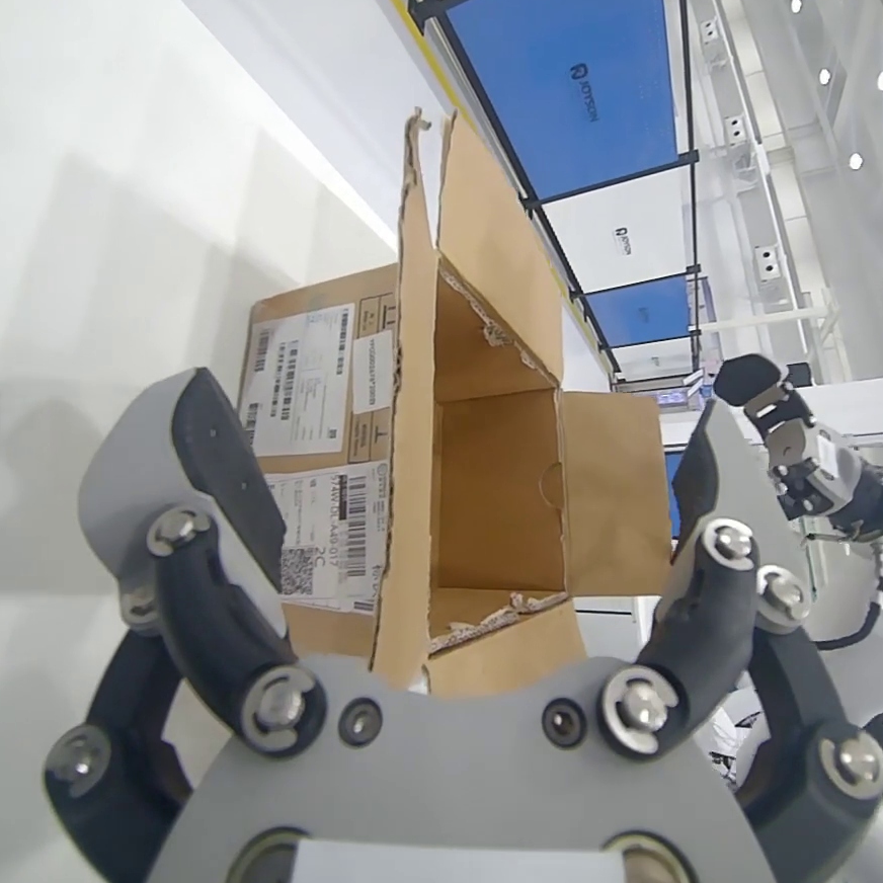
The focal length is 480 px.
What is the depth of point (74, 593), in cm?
23.8
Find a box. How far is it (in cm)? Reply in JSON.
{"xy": [450, 494], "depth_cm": 57.5}
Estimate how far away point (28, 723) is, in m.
0.211
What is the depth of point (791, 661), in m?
0.074
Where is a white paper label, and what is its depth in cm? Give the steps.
Location: (297, 372)
Edge pixels: (290, 454), (300, 315)
Size in pixels = √((300 − 290)² + (454 − 315)²) = 139 px
Actual size ≈ 9.7 cm
Depth = focal length × actual size / size in pixels = 480 × 9.7 / 139 = 33.5 cm
